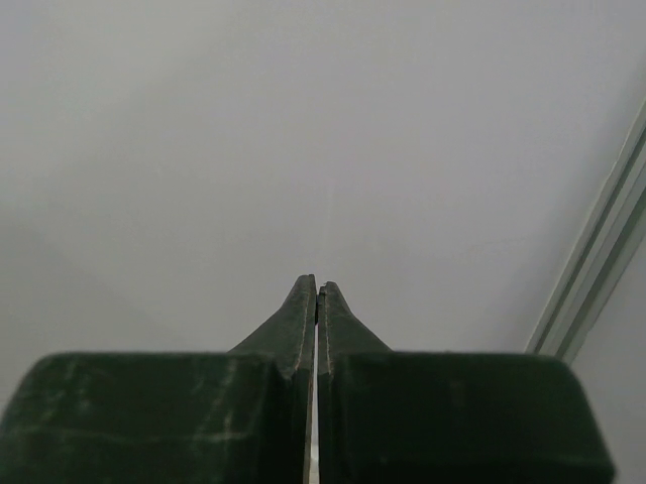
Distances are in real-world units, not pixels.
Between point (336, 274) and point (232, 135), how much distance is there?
168 millimetres

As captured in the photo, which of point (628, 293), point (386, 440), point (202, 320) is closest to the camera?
point (386, 440)

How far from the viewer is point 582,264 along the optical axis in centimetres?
36.4

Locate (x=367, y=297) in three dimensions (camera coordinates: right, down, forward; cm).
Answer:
(4.5, 5.9, 41.6)

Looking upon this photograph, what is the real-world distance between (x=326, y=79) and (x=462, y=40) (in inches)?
4.28

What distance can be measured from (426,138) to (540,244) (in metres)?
0.155

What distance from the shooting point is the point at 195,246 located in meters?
0.397

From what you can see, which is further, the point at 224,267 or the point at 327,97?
the point at 224,267

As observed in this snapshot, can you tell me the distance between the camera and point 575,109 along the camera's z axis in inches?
12.53

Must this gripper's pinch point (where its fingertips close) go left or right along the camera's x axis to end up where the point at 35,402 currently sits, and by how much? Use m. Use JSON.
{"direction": "left", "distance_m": 0.021}

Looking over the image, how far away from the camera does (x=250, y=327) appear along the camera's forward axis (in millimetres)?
442

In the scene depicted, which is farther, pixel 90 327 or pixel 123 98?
pixel 90 327

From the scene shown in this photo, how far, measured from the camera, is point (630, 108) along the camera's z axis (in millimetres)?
315

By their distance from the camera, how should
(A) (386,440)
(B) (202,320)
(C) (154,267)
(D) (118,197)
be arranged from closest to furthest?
1. (A) (386,440)
2. (D) (118,197)
3. (C) (154,267)
4. (B) (202,320)

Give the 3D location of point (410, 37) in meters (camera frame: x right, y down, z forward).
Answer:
(0.066, -0.157, 0.303)

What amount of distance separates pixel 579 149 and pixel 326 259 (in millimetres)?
244

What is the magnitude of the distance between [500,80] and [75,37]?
0.344m

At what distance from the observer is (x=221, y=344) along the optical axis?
1.495 ft

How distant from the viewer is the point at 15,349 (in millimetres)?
474

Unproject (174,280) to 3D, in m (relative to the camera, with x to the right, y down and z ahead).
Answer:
(-0.159, 0.042, 0.417)

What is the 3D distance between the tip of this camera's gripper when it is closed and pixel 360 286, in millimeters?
265

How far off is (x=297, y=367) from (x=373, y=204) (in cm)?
30.7

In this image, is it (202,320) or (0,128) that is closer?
(0,128)

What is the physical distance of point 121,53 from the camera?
32.0 cm

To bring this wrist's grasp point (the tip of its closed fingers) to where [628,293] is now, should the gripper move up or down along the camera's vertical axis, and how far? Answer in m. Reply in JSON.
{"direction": "down", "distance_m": 0.027}

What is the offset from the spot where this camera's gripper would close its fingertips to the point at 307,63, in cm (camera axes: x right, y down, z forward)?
(-1.1, -16.1, 16.6)

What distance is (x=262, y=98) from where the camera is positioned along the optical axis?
33.0 centimetres
